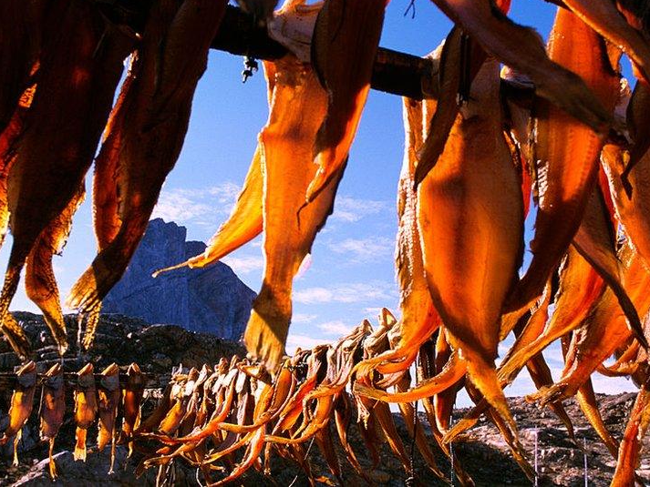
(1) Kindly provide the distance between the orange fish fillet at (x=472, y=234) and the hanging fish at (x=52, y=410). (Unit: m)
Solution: 2.50
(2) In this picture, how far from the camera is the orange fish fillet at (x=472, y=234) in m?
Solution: 0.80
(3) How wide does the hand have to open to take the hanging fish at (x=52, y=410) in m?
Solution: 0.09
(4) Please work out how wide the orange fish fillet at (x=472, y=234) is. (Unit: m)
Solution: 0.11
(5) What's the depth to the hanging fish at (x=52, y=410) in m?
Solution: 2.86
